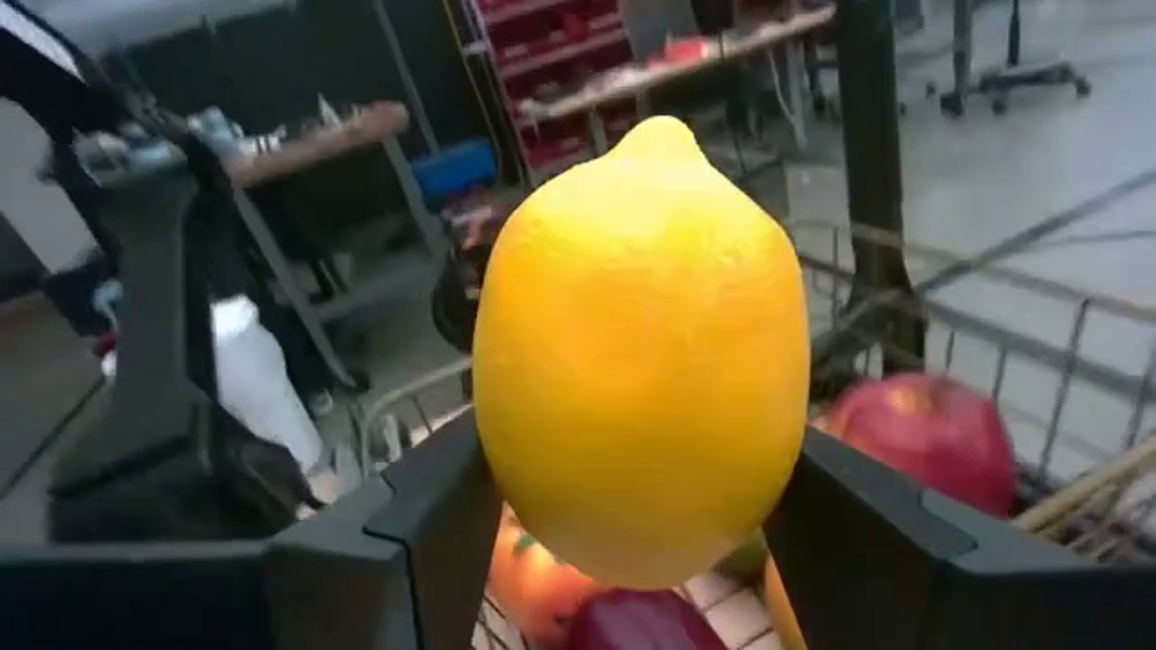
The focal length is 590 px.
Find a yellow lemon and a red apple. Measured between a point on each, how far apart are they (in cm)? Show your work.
Yellow lemon: at (643, 351), depth ≈ 7.2 cm
Red apple: at (913, 417), depth ≈ 24.6 cm
Gap in the image plane ≈ 13.7 cm
Depth gap = 24.6 - 7.2 = 17.4 cm
Straight-line distance = √(gap in the image plane² + depth gap²) = √(13.7² + 17.4²) = 22.1 cm
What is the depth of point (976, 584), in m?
0.05
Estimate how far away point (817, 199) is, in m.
2.75
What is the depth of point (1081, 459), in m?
1.18
